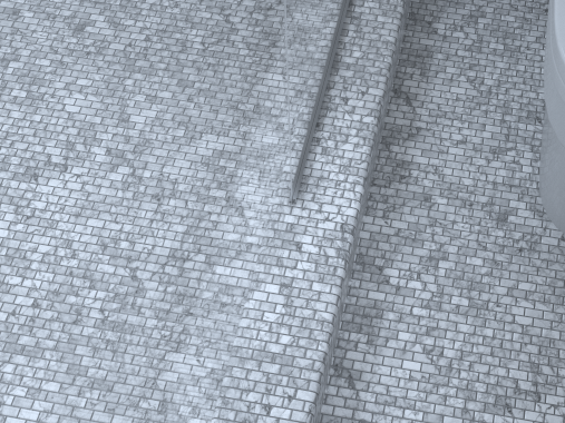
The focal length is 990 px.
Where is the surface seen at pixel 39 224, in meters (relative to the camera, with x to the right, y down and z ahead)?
(-0.48, 0.03, 2.01)

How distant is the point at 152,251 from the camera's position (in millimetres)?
1829

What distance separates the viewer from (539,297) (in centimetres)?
167

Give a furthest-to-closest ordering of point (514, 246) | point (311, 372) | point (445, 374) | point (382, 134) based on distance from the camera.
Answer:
point (382, 134) → point (514, 246) → point (445, 374) → point (311, 372)

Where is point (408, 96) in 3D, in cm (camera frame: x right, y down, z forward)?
(25, -23, 197)

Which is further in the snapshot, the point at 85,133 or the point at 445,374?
the point at 85,133

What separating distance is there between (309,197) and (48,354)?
0.58 meters

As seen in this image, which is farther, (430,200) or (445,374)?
(430,200)

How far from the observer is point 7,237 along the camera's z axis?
2.04 m

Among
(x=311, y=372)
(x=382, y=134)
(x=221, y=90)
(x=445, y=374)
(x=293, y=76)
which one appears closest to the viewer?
(x=311, y=372)

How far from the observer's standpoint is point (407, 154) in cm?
188

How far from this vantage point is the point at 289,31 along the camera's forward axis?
7.74 feet

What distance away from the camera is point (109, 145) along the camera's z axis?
2.01 meters

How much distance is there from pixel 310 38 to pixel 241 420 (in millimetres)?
1312

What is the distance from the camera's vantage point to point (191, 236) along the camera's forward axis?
6.07 feet

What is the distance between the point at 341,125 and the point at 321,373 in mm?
500

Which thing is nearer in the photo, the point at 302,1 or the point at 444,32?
the point at 444,32

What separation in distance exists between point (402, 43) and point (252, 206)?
0.46 metres

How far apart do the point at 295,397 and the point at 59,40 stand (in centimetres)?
114

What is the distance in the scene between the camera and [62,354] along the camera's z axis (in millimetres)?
1819

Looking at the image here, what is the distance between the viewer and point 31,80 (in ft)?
7.29

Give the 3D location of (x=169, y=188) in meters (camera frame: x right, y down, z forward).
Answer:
(-0.21, -0.04, 1.90)

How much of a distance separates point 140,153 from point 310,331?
0.62 m
